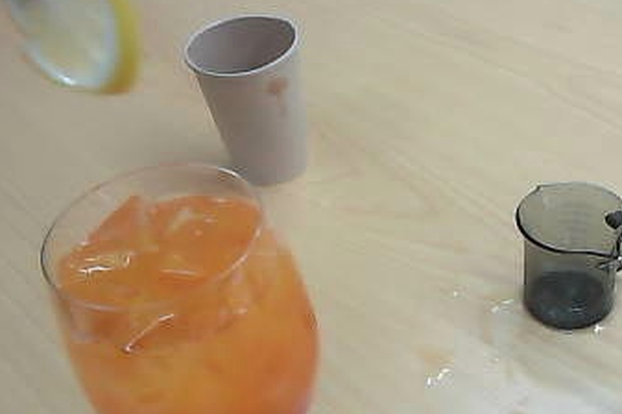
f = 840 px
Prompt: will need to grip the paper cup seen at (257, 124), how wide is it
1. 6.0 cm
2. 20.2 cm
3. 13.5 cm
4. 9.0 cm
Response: 1. 6.0 cm

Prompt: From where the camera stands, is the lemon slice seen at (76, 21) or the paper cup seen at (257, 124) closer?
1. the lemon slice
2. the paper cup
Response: 1. the lemon slice

